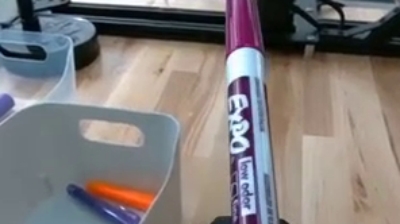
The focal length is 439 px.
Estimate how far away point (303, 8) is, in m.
0.63
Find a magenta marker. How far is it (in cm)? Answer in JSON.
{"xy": [246, 162], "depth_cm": 10.2}
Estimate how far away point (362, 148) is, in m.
0.44
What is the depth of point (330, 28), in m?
0.62
